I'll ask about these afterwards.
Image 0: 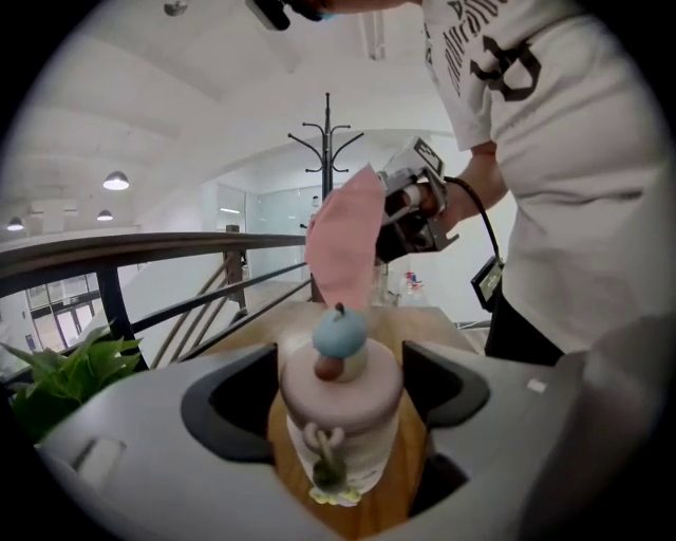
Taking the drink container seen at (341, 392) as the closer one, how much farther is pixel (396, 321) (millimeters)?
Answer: 372 mm
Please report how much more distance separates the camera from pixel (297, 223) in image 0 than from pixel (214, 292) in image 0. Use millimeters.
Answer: 3189 mm
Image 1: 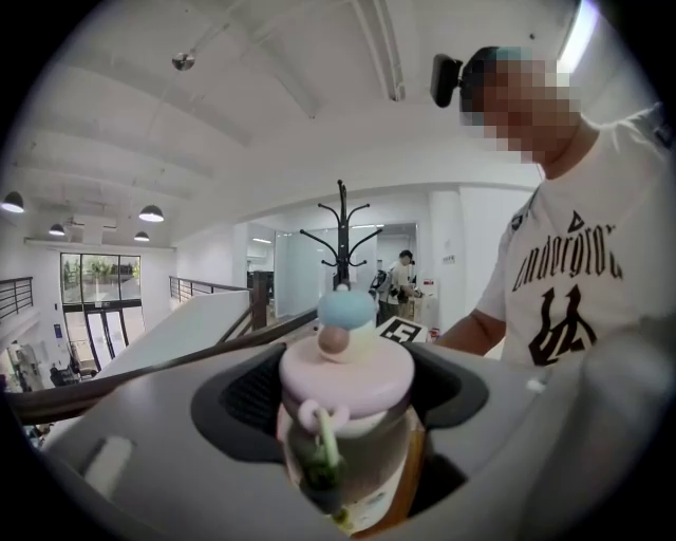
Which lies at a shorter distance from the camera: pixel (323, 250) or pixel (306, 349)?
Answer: pixel (306, 349)
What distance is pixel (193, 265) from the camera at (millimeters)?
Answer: 3514 mm
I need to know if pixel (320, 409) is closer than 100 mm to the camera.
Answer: yes
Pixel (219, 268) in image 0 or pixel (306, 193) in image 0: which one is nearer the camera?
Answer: pixel (219, 268) in image 0
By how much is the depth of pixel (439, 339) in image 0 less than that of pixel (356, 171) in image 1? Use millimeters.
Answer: 1257 mm
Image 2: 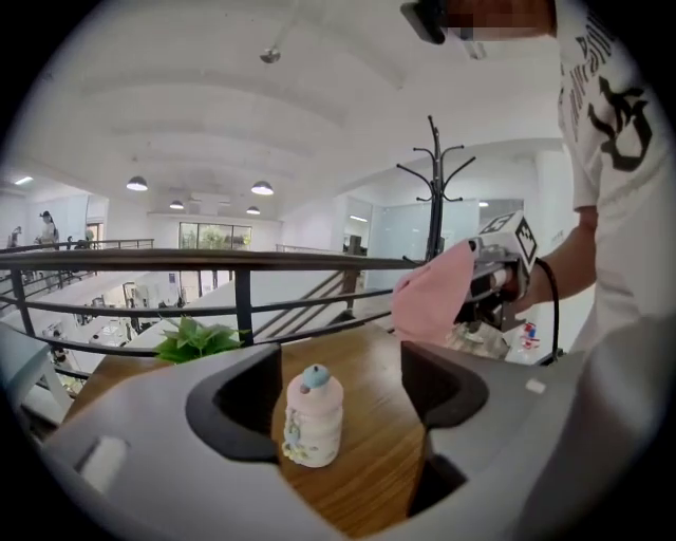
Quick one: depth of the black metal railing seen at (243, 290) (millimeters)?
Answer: 556 mm
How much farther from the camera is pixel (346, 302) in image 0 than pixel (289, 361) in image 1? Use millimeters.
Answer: 45 mm
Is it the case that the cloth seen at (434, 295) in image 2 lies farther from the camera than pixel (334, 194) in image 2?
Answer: no
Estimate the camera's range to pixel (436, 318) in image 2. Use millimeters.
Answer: 139 mm
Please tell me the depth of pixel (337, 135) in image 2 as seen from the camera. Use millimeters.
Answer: 2863 mm
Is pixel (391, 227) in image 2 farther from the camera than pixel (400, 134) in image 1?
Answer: yes
